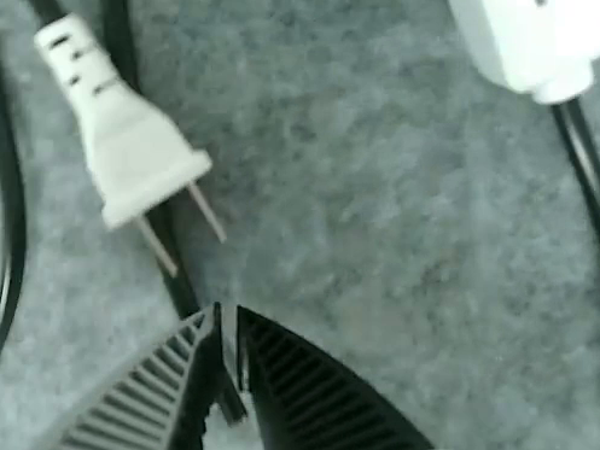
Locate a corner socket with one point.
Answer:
(545, 1)

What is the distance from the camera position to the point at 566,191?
0.11 m

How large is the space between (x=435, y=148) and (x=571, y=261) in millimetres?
38

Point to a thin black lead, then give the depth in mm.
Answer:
(179, 284), 109 mm

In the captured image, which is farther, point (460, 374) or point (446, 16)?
point (460, 374)

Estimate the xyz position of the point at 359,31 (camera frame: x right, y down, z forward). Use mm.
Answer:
(10, -34, 97)

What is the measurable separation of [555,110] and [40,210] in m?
0.10

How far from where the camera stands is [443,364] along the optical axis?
0.392ft

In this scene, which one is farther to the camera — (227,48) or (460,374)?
(460,374)

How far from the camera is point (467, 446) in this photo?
126 millimetres

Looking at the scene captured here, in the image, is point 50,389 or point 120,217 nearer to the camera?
point 120,217

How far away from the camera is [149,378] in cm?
9.1

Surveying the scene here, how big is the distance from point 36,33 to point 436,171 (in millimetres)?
77

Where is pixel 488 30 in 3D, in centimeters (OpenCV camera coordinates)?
(3.0, -3.1, 9.0)

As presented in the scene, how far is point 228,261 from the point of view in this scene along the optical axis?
111mm

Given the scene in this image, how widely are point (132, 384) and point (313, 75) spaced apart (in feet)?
0.20

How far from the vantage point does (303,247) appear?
0.361 feet

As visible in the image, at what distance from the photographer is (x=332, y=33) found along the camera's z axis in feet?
0.32

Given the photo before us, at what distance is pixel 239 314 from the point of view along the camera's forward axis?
0.11 meters

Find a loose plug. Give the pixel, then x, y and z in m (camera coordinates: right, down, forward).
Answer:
(134, 157), at (-0.028, -0.012, 0.093)
